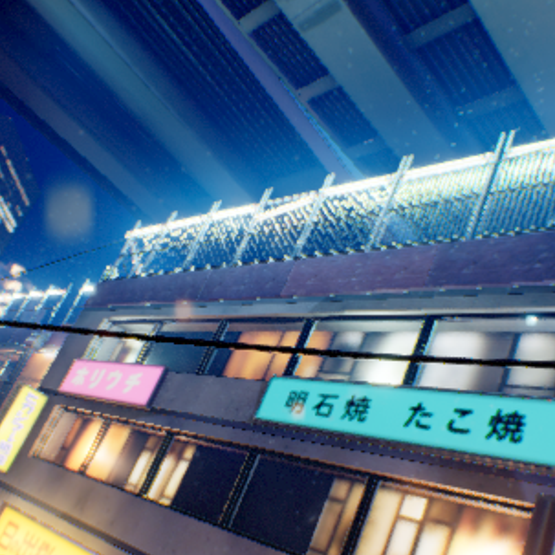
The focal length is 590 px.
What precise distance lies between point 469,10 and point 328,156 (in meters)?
12.1

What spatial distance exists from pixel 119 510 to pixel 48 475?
365cm

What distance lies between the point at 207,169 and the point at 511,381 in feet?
83.8

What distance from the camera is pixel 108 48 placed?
27.8m

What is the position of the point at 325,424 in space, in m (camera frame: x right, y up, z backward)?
(0.82, -2.58, -9.93)

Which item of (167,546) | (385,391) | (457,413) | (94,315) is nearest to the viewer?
(457,413)

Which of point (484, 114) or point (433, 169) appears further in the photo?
point (484, 114)

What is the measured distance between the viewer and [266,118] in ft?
99.8

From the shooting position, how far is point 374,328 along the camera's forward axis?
11608mm

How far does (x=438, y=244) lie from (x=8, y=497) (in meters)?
12.9

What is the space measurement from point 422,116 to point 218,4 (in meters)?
8.81

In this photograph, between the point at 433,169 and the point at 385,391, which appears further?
the point at 433,169

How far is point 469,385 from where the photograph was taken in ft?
31.4

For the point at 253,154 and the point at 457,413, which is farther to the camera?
the point at 253,154

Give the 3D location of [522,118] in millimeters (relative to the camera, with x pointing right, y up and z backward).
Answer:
(8909, 5587, -23105)

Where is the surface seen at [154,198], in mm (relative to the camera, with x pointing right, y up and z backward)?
(-7687, 4622, -37215)

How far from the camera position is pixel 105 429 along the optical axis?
1446 cm

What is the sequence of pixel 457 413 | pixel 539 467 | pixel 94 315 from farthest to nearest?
pixel 94 315 > pixel 457 413 > pixel 539 467

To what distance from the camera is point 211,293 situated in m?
14.9

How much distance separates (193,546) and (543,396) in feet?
21.1

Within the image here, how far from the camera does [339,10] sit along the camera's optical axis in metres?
20.5

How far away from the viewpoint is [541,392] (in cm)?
879

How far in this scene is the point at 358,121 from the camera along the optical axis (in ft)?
86.4
